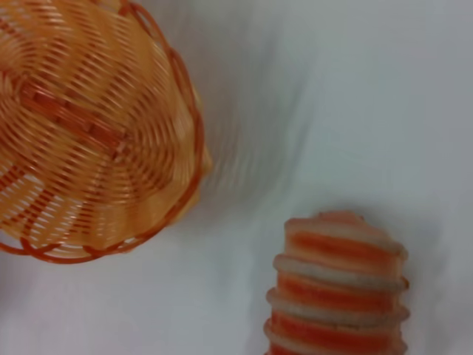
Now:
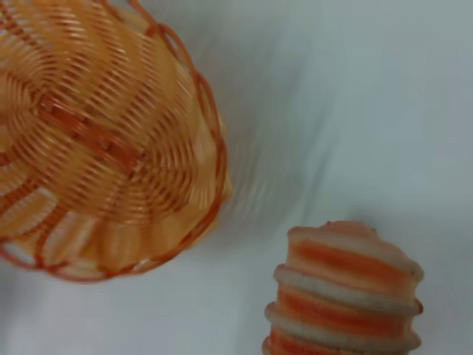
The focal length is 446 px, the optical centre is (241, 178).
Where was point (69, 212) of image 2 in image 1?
[56, 196]
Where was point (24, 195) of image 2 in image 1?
[11, 182]
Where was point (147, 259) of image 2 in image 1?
[132, 237]
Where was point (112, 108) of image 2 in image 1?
[92, 90]
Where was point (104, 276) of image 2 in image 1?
[90, 255]
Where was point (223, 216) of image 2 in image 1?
[207, 191]
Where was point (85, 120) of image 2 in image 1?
[66, 104]
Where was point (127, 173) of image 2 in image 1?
[110, 154]
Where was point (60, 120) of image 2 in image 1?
[43, 105]
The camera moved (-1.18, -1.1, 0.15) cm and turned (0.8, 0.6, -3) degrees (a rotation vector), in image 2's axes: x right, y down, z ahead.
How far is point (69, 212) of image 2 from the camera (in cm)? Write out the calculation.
In image 1: (56, 196)
Lens distortion: small
Without the rotation = (56, 196) rotated by (-0.8, -0.6, 3) degrees = (50, 192)
Shift in y = 192 - 212 = -20 px
Pixels from centre = 192 - 178 = 14 px
Depth = (focal length * move down - pixels from centre * move ahead) / shift = (446 * (-1.1) - 14 * 0.15) / (-20) = (-490.6 - 2.1) / (-20) = -492.7 / (-20) = 24.6 cm
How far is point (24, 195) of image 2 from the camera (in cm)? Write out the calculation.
In image 1: (11, 182)
Lens distortion: small
Without the rotation = (11, 182) rotated by (-0.8, -0.6, 3) degrees = (5, 176)
Shift in x = 5 - 24 = -19 px
Pixels from centre = 5 - 241 = -236 px
Depth = (focal length * move right - pixels from centre * move ahead) / shift = (446 * (-1.18) - (-236) * 0.15) / (-19) = (-526.28 - (-35.4)) / (-19) = -490.88 / (-19) = 25.8 cm
